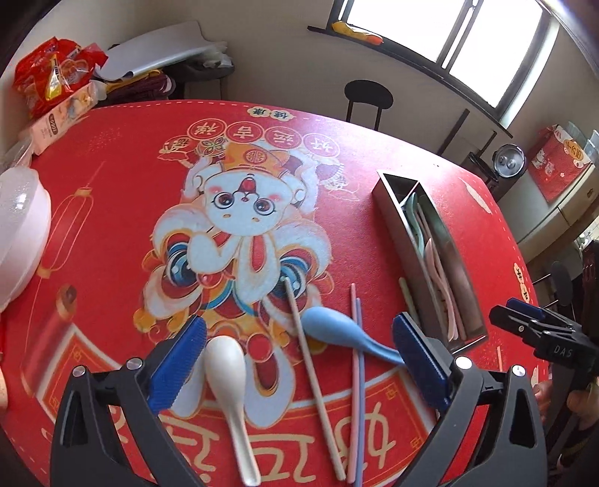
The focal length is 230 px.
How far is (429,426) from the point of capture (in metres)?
0.179

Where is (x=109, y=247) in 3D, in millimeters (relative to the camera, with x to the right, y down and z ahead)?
(-229, -3, 211)

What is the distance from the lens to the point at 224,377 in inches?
6.52

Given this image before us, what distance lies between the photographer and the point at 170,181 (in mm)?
282

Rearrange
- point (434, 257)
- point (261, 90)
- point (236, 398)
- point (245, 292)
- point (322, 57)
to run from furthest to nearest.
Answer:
point (261, 90) → point (322, 57) → point (434, 257) → point (245, 292) → point (236, 398)

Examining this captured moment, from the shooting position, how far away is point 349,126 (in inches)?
19.28

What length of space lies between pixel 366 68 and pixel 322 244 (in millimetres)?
1127

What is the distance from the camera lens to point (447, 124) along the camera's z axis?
3.537 ft

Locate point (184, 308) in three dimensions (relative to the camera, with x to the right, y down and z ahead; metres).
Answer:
(-0.112, 0.058, 0.204)

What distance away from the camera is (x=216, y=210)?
274mm

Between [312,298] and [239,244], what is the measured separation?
0.101 meters

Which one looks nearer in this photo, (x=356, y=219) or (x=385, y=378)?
(x=385, y=378)

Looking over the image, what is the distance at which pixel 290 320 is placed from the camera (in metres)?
0.224

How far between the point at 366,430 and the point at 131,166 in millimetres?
475

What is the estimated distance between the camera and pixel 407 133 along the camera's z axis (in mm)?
1187

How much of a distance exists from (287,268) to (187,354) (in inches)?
6.77

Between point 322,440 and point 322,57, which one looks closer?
point 322,440
